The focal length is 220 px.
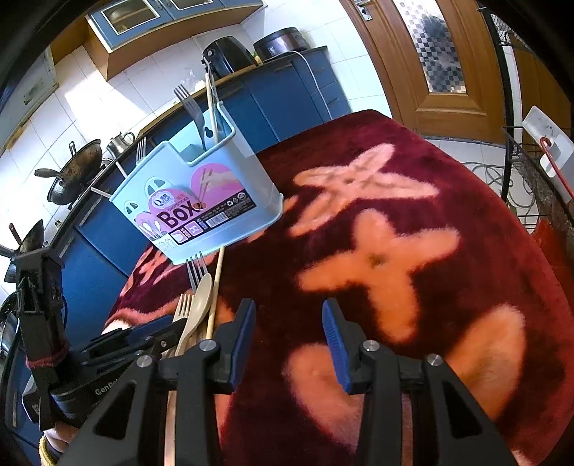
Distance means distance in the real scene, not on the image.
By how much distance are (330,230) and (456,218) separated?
10.3 centimetres

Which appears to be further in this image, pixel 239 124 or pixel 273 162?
pixel 239 124

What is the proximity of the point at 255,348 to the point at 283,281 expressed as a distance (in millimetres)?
54

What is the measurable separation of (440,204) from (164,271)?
35.6 centimetres

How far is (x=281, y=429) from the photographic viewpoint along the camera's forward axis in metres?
0.091

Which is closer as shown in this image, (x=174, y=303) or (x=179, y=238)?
(x=174, y=303)

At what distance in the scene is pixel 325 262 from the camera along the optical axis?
0.517 feet

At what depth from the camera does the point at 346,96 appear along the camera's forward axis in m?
1.233

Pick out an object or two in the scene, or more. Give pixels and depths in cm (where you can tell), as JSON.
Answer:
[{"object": "utensils", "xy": [199, 305], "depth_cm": 17.7}, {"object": "blanket", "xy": [394, 251], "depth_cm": 13.4}, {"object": "wooden door", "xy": [430, 64]}, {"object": "wire rack", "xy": [530, 172]}]

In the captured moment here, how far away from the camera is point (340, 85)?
1.172 metres

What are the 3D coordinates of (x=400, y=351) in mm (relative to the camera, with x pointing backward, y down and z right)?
(-93, 53, 58)

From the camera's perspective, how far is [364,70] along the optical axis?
3.281ft

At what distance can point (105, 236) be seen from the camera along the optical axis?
1.724ft

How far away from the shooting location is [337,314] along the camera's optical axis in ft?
0.334

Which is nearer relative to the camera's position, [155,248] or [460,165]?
[460,165]

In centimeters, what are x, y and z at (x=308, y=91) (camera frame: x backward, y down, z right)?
(-99.7, -88.3, 11.7)

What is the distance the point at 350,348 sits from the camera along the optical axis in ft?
0.256

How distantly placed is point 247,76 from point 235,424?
3.545ft
